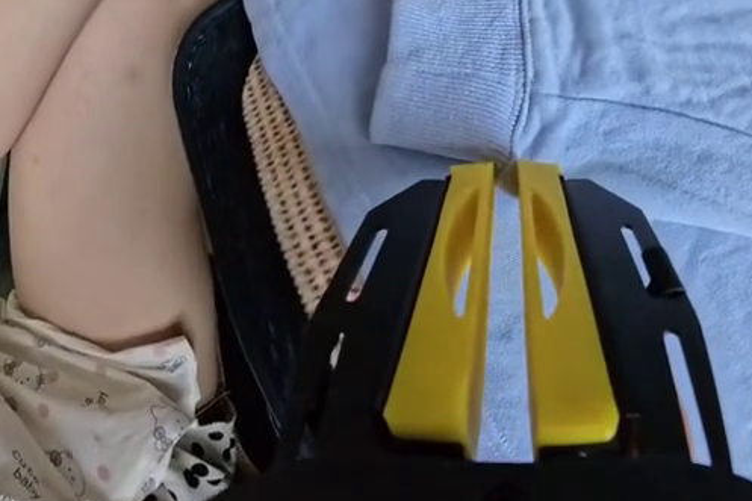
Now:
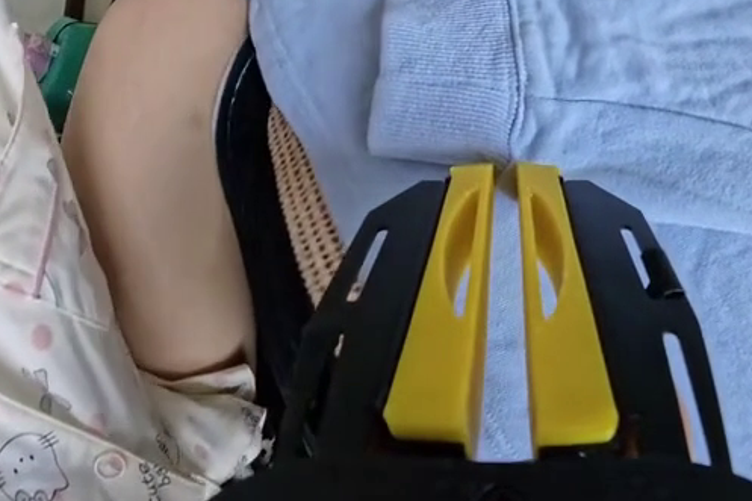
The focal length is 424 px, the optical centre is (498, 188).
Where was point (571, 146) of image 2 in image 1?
[573, 143]
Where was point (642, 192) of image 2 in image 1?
[641, 191]
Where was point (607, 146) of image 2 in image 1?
[608, 144]
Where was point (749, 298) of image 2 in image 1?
[736, 296]
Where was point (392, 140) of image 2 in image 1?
[394, 129]
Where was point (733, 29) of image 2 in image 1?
[732, 35]
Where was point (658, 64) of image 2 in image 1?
[660, 64]
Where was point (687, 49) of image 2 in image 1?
[688, 51]
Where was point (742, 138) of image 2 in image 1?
[737, 142]
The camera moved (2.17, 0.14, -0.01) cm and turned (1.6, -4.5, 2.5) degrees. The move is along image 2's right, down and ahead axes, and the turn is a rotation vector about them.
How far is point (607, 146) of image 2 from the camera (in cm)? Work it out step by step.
In image 1: (608, 144)
Lens distortion: small
Without the rotation = (608, 144) rotated by (-1.6, 4.5, -2.5) degrees = (642, 149)
Parallax in x = 642 - 607 = 35 px
Pixels from centre = 642 - 498 = 144 px
Depth = (focal length × move right - pixels from centre × move ahead) / parallax = (424 × 2.17 - 144 × (-0.01)) / 35 = (920.08 - (-1.44)) / 35 = 921.52 / 35 = 26.3 cm
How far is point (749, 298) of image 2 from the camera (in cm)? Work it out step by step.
In image 1: (736, 296)
Lens distortion: too large to triangulate
Depth by eye ≈ 24.3 cm
